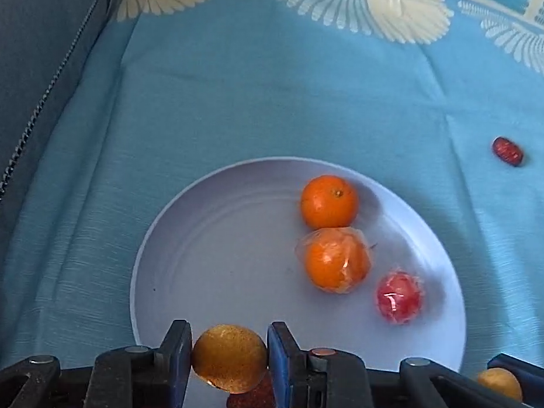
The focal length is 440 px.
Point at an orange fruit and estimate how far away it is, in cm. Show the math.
Position in the image: (330, 201)
Endpoints: (300, 204), (357, 199)
Size in pixels = √((357 - 300)² + (204 - 199)²) = 57 px
Physical size ≈ 3.9 cm
Depth = focal length × physical size / size in pixels = 440 × 3.9 / 57 = 30.1 cm
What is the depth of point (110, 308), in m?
0.240
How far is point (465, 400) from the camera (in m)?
0.077
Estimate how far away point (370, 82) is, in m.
0.394
